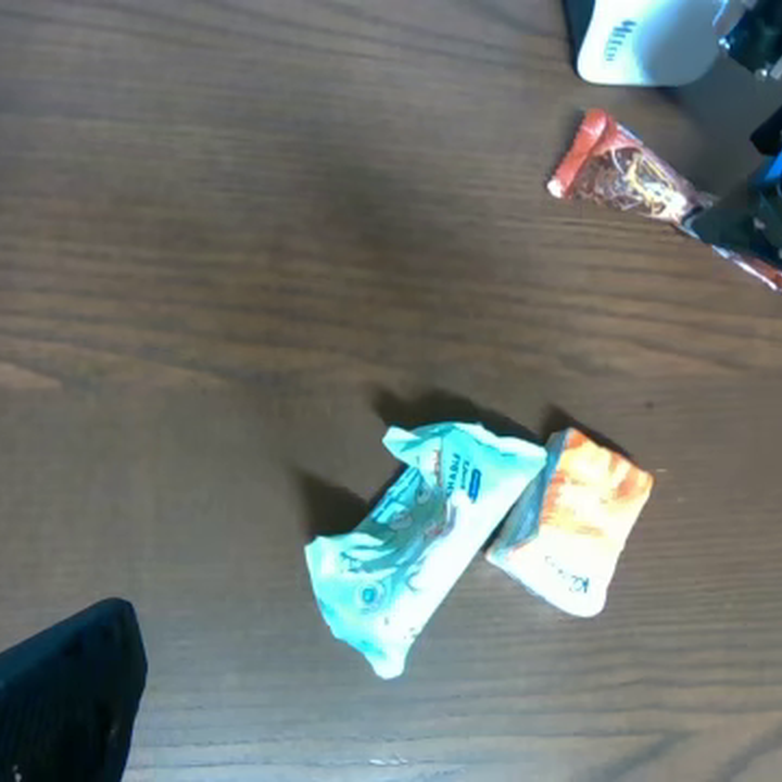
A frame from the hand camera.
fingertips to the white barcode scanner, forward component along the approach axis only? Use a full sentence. The along-axis distance from the fingertips to the white barcode scanner works out to 15.0 in.
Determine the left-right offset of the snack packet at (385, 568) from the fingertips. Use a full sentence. Seen from the wrist camera, the snack packet at (385, 568) is offset from the fingertips by 1.5 in to the left.
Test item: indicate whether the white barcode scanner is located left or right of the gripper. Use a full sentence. The white barcode scanner lies to the gripper's right.
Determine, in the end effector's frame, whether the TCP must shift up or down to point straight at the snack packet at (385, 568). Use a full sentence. For pointing at the snack packet at (385, 568), the required vertical shift in the gripper frame is down.
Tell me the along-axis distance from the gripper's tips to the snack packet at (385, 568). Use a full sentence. In the gripper's forward direction, the gap from the tips to the snack packet at (385, 568) measures 6.4 in.
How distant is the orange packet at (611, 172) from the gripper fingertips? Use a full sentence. Distance from the claw tips to the orange packet at (611, 172) is estimated at 14.3 in.
